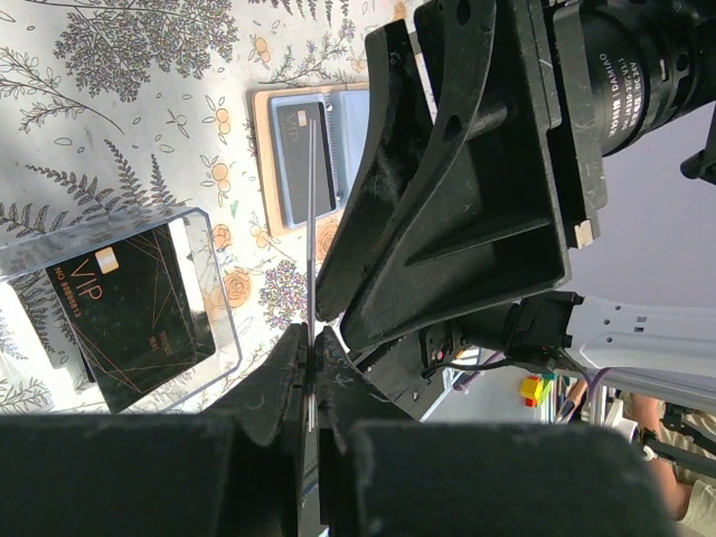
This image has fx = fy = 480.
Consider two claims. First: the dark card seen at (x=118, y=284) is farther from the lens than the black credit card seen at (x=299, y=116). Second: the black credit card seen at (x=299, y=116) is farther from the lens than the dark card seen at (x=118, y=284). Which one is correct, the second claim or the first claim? the second claim
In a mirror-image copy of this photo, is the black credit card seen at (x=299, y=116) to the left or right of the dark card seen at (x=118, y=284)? left
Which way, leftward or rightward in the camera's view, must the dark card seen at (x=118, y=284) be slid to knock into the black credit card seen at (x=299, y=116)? rightward
